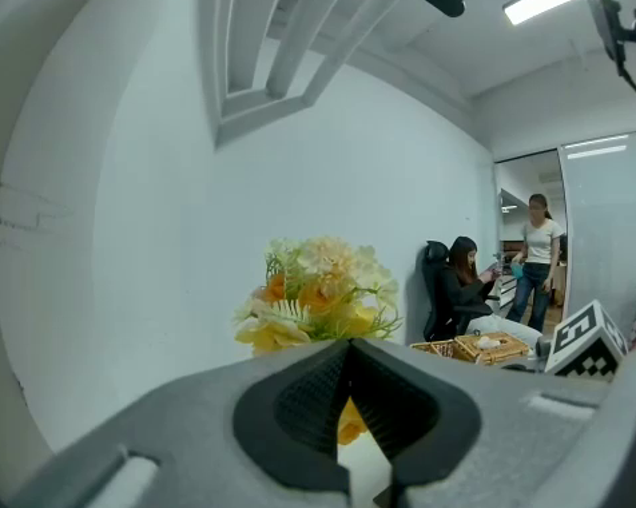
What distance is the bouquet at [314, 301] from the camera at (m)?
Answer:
0.16
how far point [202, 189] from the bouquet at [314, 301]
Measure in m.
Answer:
0.87
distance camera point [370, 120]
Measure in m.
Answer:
1.29
